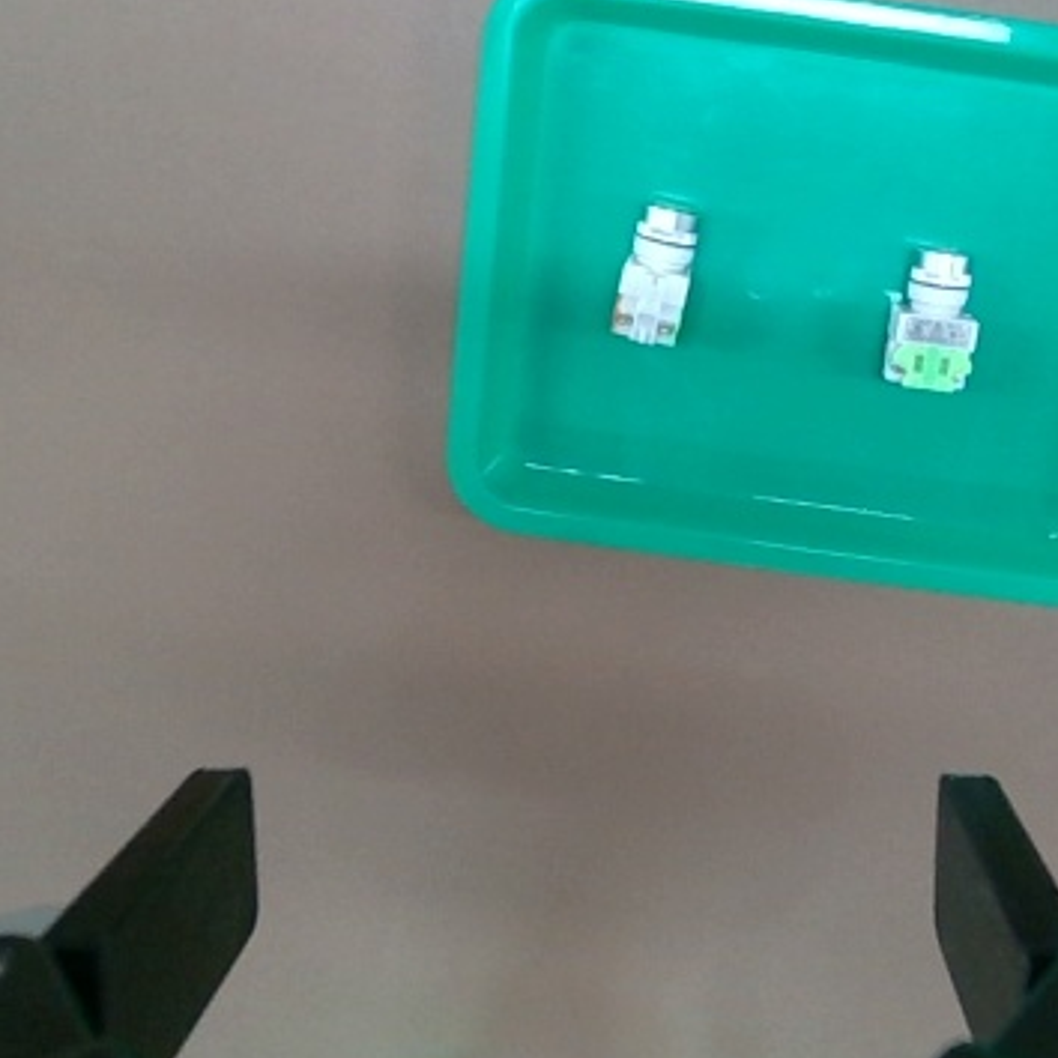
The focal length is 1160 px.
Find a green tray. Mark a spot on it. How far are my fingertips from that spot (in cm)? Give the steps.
Where the fingertips would meet: at (600, 800), depth: about 16.4 cm
Green tray: at (838, 132), depth: about 53.5 cm
Forward = object depth - fingertip depth = 53.5 - 16.4 = 37.1 cm
Right of the fingertips: about 8.7 cm
Down from the fingertips: about -16.8 cm
Straight-line distance = sqrt(forward^2 + right^2 + down^2) = sqrt(37.1^2 + 8.7^2 + (-16.8)^2) = 41.6 cm
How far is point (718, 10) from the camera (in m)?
0.51
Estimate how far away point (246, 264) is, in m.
0.57
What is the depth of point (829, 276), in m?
0.56
